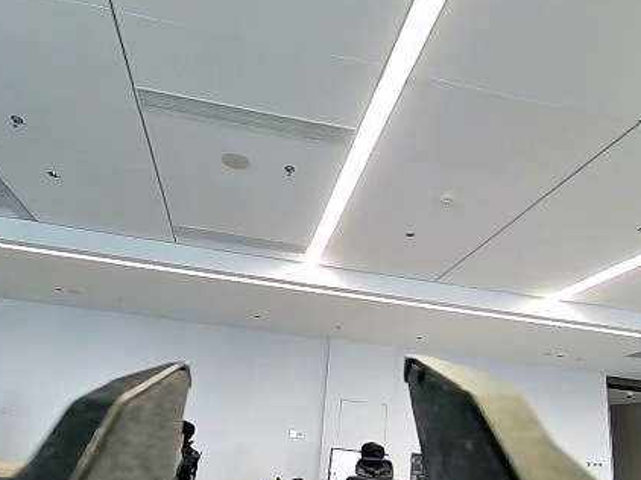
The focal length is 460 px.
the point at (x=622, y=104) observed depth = 199 cm.
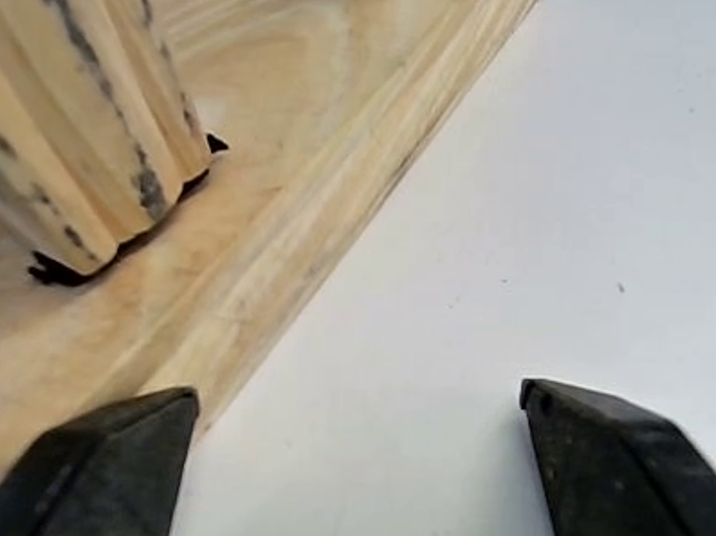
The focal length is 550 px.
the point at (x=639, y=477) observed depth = 6 cm.
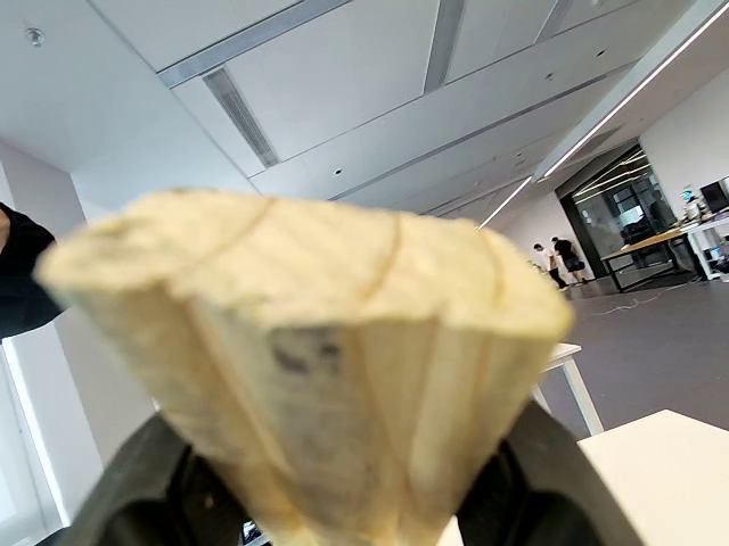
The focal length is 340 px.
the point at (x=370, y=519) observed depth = 7 cm.
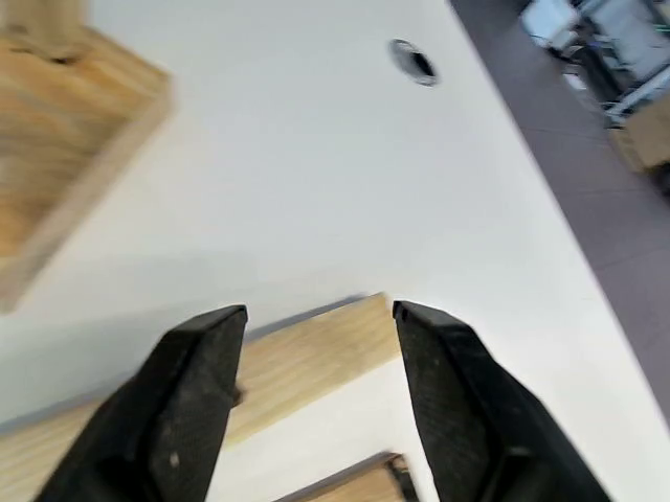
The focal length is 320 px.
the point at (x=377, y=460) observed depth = 16 cm.
